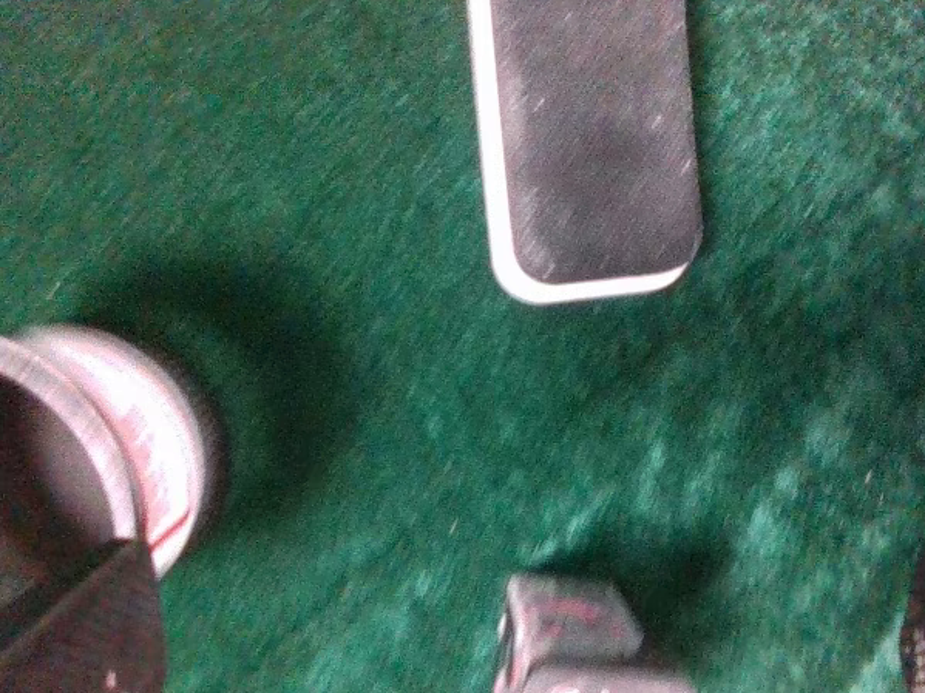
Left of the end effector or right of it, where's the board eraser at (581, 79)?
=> Right for the board eraser at (581, 79).
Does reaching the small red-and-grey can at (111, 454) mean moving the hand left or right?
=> Left, I think.
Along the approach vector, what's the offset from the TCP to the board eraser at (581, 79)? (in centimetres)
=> Still 16.7 cm.
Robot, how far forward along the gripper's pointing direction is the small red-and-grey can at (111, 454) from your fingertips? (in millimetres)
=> That'd be 78 mm.
